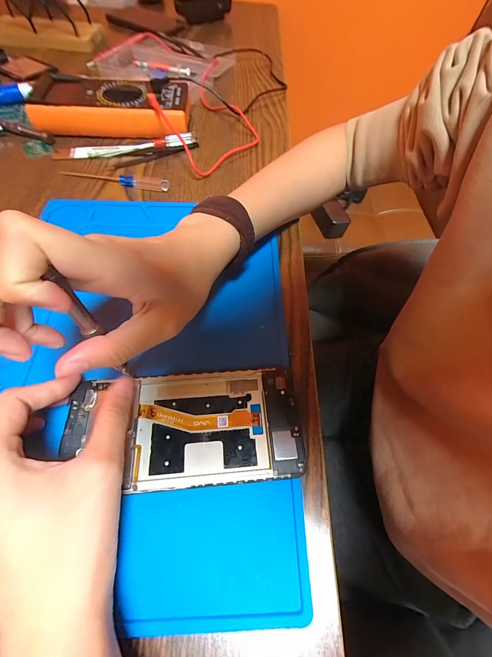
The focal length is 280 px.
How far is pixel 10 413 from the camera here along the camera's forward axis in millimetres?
146

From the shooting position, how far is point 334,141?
291mm

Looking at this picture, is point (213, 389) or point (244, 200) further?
point (244, 200)

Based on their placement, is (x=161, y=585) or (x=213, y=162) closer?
(x=161, y=585)

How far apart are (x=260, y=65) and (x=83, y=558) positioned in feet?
2.18

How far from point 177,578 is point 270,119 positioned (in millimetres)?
492

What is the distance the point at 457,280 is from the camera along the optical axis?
242mm

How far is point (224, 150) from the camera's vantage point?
35.5 centimetres

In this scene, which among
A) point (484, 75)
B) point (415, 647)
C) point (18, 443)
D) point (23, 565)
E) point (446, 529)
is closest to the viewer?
point (23, 565)

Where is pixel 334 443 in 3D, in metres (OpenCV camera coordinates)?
(0.143, 0.186, 0.458)

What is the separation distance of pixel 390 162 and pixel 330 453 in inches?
15.44

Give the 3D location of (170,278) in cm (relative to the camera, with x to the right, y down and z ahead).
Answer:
(-4.1, -2.7, 15.3)

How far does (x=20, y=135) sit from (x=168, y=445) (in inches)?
16.22

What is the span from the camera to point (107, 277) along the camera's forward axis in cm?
11.9

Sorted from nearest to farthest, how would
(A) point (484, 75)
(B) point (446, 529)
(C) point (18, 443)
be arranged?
(C) point (18, 443)
(A) point (484, 75)
(B) point (446, 529)

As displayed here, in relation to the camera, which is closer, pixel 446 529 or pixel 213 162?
pixel 446 529

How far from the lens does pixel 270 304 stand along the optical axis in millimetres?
242

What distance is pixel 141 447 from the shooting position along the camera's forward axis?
0.18 m

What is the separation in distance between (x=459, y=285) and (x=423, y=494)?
195 mm

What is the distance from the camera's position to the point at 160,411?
18.9 cm

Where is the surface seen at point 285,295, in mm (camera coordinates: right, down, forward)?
(34, -29, 248)

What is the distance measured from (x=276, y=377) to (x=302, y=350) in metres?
0.04

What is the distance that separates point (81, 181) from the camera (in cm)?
30.9
